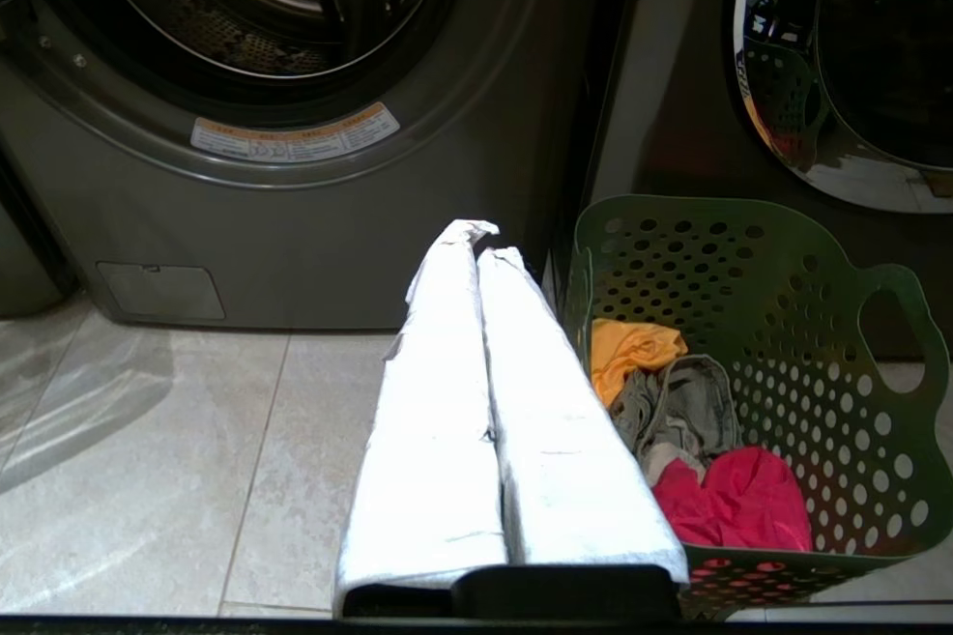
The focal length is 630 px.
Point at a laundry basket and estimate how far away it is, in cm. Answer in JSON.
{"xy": [719, 269], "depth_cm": 72.9}
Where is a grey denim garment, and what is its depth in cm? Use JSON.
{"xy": [672, 406], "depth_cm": 79.0}
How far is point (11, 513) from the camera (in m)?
0.761
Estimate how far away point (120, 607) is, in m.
0.689
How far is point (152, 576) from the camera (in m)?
0.709
